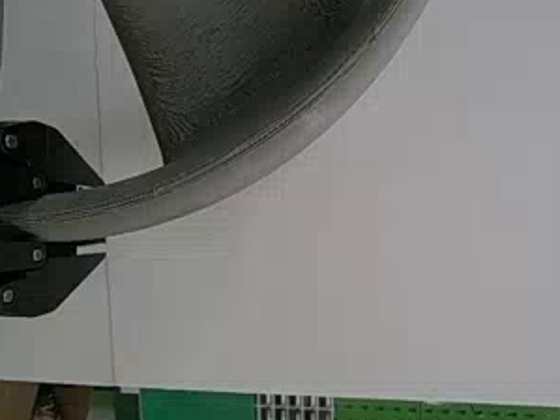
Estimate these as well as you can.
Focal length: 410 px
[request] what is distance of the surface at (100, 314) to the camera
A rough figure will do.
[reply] 40 cm
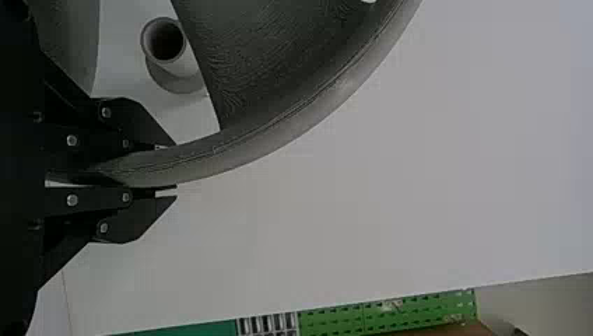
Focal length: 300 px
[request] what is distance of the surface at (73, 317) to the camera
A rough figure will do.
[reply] 36 cm
